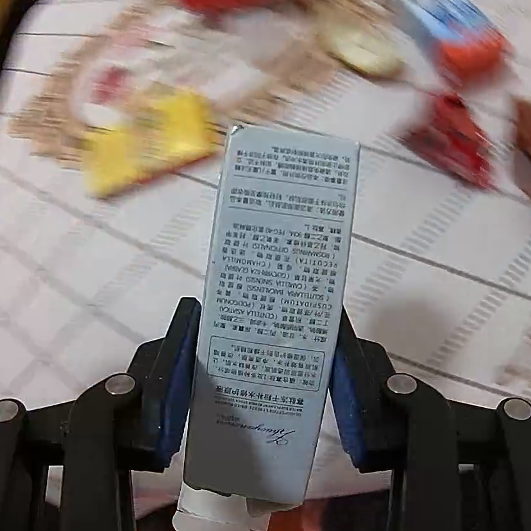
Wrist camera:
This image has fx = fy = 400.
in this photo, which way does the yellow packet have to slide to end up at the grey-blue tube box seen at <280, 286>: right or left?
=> Right
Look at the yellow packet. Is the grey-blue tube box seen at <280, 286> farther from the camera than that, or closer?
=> Closer
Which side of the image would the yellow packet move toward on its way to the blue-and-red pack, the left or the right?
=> Right
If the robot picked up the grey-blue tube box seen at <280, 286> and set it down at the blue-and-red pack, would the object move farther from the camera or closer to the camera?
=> Farther
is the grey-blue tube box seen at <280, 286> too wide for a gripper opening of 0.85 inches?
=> Yes
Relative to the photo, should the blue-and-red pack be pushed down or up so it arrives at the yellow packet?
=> Down
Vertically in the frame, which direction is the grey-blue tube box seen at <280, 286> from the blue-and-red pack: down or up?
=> Down
